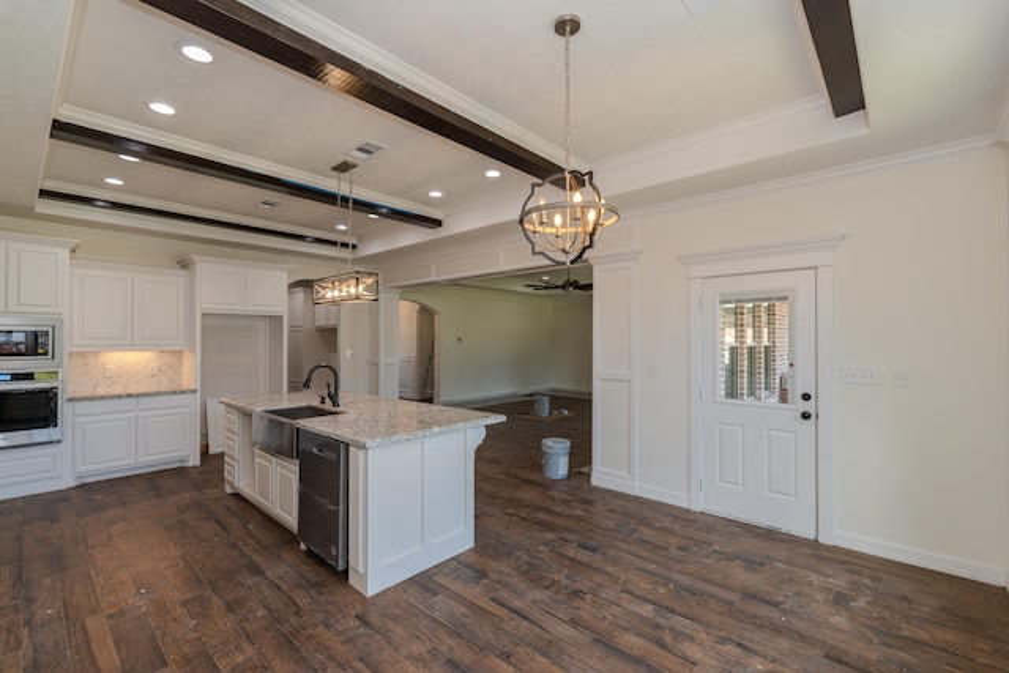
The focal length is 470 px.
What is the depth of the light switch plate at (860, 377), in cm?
333.4
